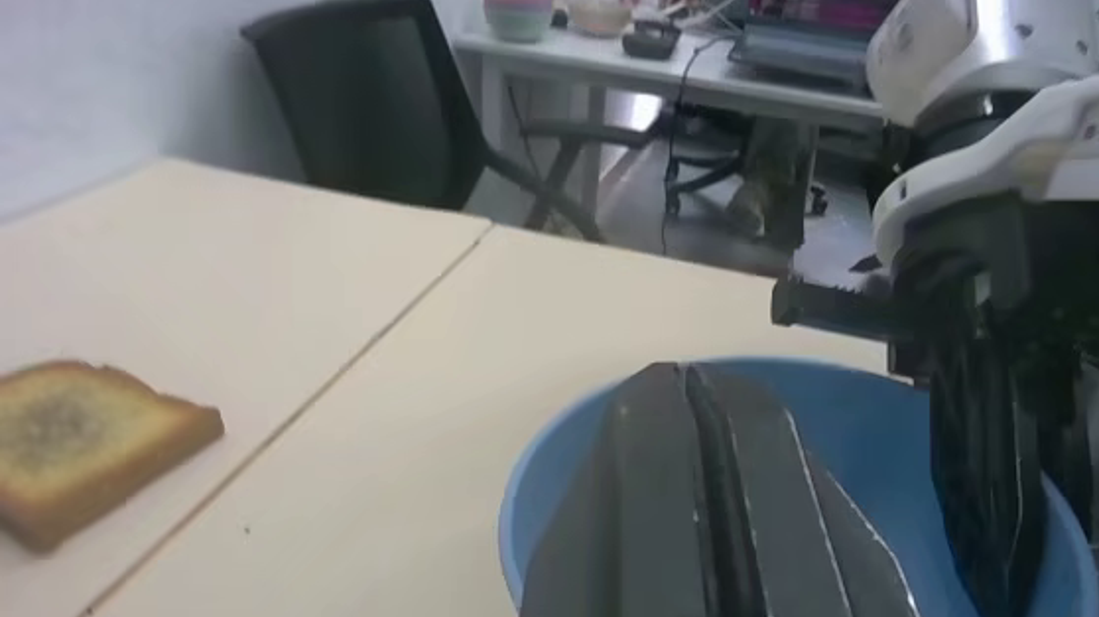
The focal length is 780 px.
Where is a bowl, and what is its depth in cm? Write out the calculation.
Pixel: (518, 8)
Opposite edges: (485, 12), (552, 12)
Apparent size = 552 - 485 = 67 px
True size ≈ 10.5 cm
Distance = focal length × true size / apparent size = 780 × 10.5 / 67 = 122.2 cm
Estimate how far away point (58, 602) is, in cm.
33.7
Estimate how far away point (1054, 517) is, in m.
0.172
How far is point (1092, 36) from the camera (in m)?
0.237
